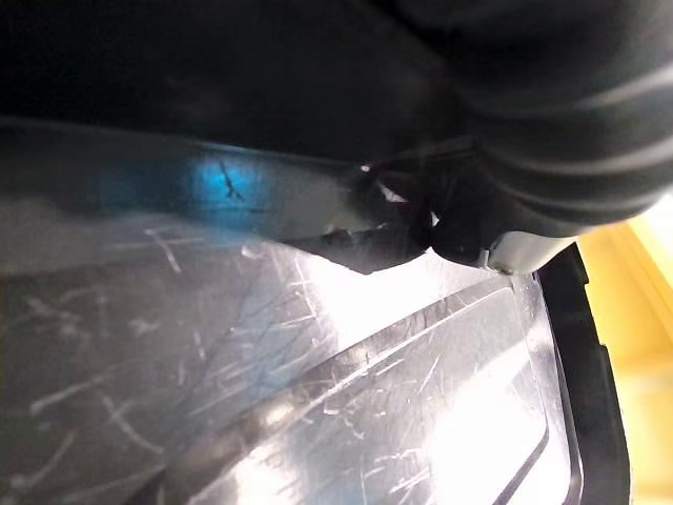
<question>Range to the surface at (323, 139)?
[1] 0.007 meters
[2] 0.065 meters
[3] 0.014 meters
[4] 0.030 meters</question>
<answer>[2] 0.065 meters</answer>
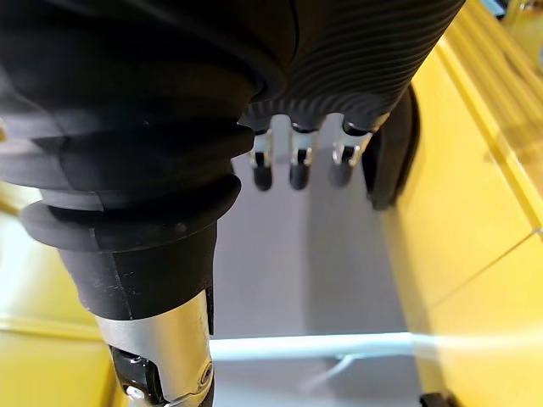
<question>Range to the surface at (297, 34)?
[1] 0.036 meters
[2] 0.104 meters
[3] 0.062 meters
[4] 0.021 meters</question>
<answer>[3] 0.062 meters</answer>
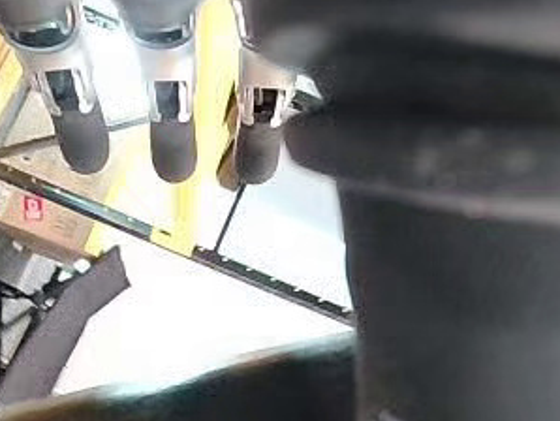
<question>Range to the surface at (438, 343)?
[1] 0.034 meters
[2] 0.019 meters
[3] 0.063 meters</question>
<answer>[3] 0.063 meters</answer>
